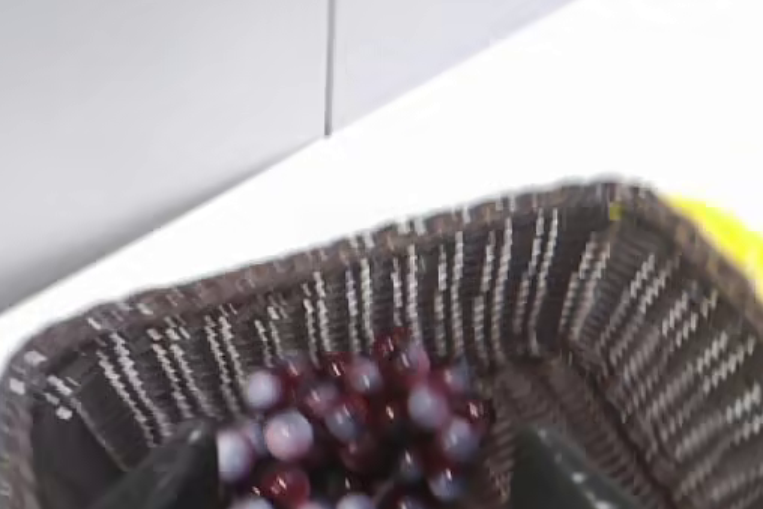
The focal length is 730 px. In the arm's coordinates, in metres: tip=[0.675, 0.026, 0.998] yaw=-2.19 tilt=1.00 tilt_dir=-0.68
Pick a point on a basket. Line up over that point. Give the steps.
Basket: pixel (497, 274)
Spot straight below the gripper: below the image
Gap right in the image ≈ 0.087 m
Gap up in the image ≈ 0.176 m
Image right, in the arm's axes = (cos(yaw), sin(yaw)) = (cos(-2.19), sin(-2.19)) = (-0.580, -0.814)
Image up, in the arm's axes = (-sin(yaw), cos(yaw)) = (0.814, -0.580)
Move = gap right * image right + gap up * image up = 0.087 * (-0.580, -0.814) + 0.176 * (0.814, -0.580) = (0.093, -0.173) m
New position = tip + move = (0.675, 0.026) + (0.093, -0.173) = (0.768, -0.147) m
Distance to move = sqrt(0.093^2 + (-0.173)^2) = 0.196 m
Lined up before moving (within 0.02 m)? 0.196 >= 0.02, so no
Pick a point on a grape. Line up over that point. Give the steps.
Grape: pixel (346, 499)
Spot straight below the gripper: below the image
Gap right in the image ≈ 0.019 m
Gap up in the image ≈ 0.077 m
Image right, in the arm's axes = (cos(yaw), sin(yaw)) = (cos(-2.19), sin(-2.19)) = (-0.580, -0.814)
Image up, in the arm's axes = (-sin(yaw), cos(yaw)) = (0.814, -0.580)
Move = gap right * image right + gap up * image up = 0.019 * (-0.580, -0.814) + 0.077 * (0.814, -0.580) = (0.052, -0.060) m
New position = tip + move = (0.675, 0.026) + (0.052, -0.060) = (0.727, -0.034) m
Distance to move = sqrt(0.052^2 + (-0.060)^2) = 0.079 m
Lined up before moving (within 0.02 m)? 0.079 >= 0.02, so no
